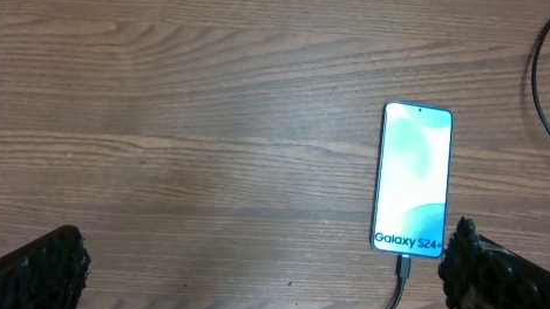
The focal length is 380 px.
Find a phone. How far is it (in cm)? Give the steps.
Pixel: (409, 211)
Edges: (406, 252), (421, 106)
Size in pixels = sqrt((421 - 406)^2 + (252 - 106)^2) = 147 px
Actual size ≈ 15.5 cm
Depth = focal length * actual size / size in pixels = 380 * 15.5 / 147 = 40.1 cm
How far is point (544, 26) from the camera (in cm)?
44.9
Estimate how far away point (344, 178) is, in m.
0.404
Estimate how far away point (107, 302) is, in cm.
36.9
